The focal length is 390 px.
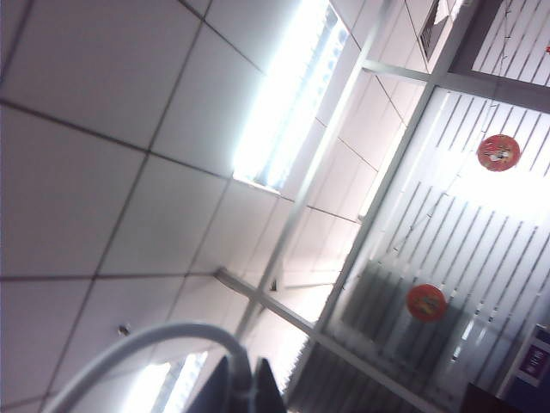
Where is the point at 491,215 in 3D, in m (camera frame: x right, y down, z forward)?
(0.896, 0.034, 1.686)

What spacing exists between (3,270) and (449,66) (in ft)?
6.466

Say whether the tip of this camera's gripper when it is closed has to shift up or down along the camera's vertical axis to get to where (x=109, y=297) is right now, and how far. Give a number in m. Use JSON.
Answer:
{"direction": "down", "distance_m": 0.345}

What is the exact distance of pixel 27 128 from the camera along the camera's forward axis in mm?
1177

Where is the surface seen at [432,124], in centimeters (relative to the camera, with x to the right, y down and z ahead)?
(71.2, -39.5, 185.9)

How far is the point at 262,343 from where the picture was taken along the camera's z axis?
2.944 m

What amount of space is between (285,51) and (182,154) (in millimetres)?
778

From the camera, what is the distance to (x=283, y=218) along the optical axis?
8.474 ft

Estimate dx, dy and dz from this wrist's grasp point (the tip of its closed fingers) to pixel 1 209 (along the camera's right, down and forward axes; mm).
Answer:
(-855, -32, 1108)

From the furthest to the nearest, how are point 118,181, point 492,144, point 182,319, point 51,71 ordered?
point 182,319
point 492,144
point 118,181
point 51,71

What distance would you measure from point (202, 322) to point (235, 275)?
35.6 cm

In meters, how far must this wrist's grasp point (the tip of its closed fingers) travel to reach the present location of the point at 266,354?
3.174

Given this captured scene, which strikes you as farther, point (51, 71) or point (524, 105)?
point (524, 105)

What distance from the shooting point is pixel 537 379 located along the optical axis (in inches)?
58.57

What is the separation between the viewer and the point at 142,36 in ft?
4.443

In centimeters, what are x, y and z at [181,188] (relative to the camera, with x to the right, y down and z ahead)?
(-45.6, -8.8, 176.7)

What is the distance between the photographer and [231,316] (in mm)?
2546

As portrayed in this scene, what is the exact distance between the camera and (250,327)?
2.171 metres

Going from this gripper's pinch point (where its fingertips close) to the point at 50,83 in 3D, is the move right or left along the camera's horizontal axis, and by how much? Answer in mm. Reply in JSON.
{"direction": "left", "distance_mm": 688}

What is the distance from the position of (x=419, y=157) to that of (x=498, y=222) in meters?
0.452

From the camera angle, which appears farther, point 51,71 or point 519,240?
point 519,240

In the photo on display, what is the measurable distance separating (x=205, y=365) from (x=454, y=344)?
155.3 centimetres

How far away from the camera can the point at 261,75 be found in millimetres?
1911

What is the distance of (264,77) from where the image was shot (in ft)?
6.327

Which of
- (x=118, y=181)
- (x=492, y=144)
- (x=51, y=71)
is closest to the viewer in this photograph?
(x=51, y=71)

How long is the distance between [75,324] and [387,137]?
111.21 inches
